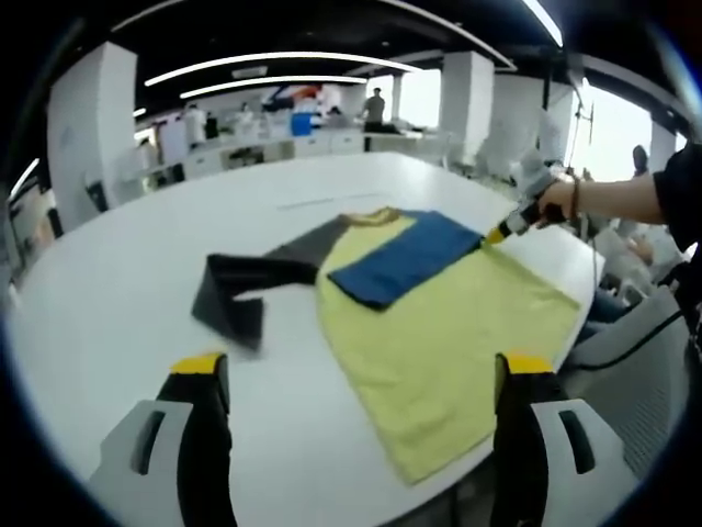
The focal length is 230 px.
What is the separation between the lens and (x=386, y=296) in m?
0.28

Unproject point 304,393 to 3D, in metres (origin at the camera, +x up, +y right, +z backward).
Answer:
(-0.122, -0.050, -0.183)

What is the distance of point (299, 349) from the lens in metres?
0.22

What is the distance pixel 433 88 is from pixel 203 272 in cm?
589.7

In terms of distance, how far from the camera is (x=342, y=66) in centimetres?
480.4

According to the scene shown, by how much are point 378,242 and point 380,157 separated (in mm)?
837

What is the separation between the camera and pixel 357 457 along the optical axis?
13.6 centimetres

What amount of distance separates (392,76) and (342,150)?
4616 mm

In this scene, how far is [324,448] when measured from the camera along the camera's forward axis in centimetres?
14.1

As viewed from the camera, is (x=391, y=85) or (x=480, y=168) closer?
(x=480, y=168)

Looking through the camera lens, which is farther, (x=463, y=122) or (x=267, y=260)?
(x=463, y=122)

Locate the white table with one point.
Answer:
(98, 318)

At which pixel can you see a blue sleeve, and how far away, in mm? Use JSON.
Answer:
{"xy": [406, 257], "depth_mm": 360}

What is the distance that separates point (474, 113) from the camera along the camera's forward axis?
131.20 inches

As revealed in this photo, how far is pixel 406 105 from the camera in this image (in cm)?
500.1

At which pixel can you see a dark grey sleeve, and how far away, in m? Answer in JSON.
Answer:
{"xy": [236, 291], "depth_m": 0.282}

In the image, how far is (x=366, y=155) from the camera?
1.13 metres

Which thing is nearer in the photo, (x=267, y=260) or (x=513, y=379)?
(x=513, y=379)

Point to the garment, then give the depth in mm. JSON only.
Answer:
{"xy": [439, 318], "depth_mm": 263}

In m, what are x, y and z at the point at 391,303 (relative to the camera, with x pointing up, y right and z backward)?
(-0.054, 0.038, -0.282)

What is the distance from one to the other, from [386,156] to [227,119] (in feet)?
20.02
